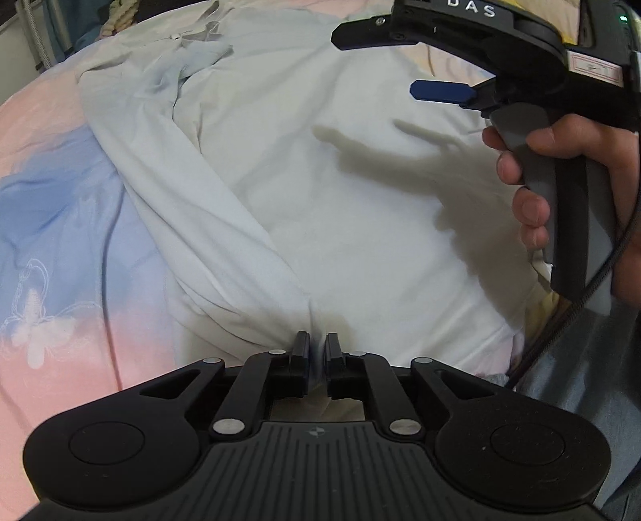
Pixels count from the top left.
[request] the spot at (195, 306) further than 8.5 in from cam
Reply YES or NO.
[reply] NO
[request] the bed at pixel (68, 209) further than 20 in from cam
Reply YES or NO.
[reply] NO
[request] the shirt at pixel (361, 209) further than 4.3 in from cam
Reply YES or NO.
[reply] YES
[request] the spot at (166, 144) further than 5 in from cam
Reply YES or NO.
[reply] YES
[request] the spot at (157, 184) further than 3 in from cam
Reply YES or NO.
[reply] YES
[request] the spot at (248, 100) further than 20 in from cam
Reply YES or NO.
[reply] NO
